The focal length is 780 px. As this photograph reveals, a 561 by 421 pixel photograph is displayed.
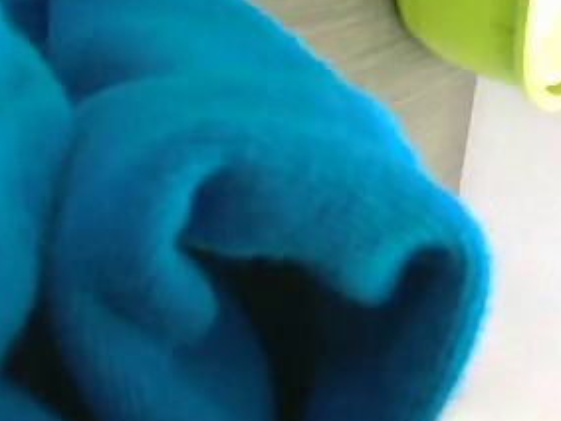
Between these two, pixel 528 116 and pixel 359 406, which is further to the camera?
pixel 528 116

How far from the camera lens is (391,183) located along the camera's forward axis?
6.5 cm

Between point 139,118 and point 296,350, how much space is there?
2.7cm

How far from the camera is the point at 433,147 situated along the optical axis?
572mm

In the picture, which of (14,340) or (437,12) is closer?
(14,340)

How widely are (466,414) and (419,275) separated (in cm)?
75.7

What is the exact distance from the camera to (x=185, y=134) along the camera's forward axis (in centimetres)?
6.7

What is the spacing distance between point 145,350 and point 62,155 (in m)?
0.019

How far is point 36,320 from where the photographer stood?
6.7 cm

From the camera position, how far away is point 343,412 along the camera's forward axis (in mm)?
70

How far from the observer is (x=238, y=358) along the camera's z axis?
71 millimetres

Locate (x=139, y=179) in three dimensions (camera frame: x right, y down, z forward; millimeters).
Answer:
(-12, -3, 65)

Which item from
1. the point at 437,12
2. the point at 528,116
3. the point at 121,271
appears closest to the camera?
the point at 121,271

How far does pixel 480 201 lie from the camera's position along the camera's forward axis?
70.4 centimetres

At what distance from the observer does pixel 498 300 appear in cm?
72.2

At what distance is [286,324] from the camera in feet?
0.248

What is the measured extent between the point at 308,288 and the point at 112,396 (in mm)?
21

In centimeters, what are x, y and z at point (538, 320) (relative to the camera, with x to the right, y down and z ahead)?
(23.5, 10.1, 71.2)

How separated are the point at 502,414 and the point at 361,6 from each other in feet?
1.647

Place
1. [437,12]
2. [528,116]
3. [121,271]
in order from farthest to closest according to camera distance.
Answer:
[528,116] > [437,12] > [121,271]

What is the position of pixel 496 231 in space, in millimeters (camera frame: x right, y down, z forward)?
(193, 19, 705)
